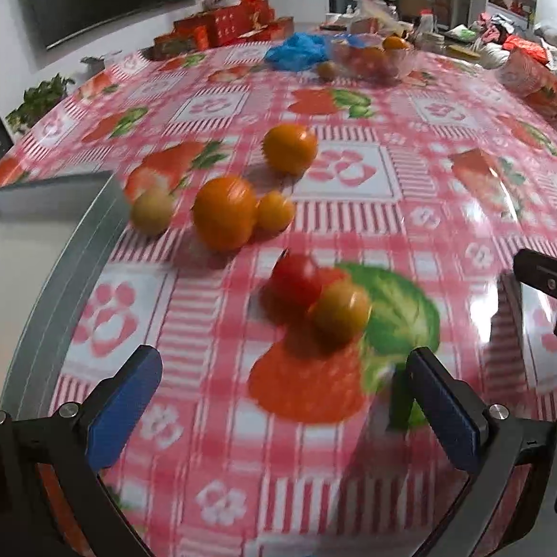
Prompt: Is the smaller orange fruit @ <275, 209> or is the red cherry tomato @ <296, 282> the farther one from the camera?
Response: I think the smaller orange fruit.

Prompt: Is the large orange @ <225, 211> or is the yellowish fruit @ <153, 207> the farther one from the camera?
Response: I think the yellowish fruit.

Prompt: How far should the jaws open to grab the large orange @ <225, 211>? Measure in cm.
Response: Looks like 3.1 centimetres.

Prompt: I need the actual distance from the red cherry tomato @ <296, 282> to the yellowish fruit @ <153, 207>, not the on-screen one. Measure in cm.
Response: approx 9.3 centimetres

